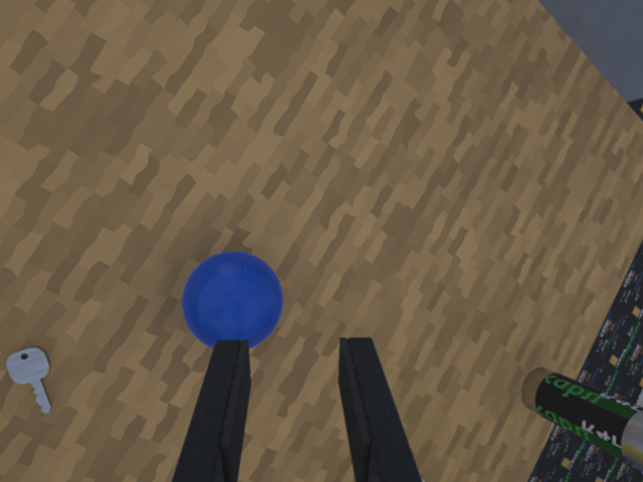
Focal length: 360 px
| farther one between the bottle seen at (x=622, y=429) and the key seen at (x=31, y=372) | the bottle |
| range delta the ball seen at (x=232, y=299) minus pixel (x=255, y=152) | -6.4 centimeters |
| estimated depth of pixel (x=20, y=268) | 21.7 centimeters |
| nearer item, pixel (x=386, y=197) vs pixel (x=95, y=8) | pixel (x=95, y=8) |
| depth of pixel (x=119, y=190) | 23.5 centimeters |
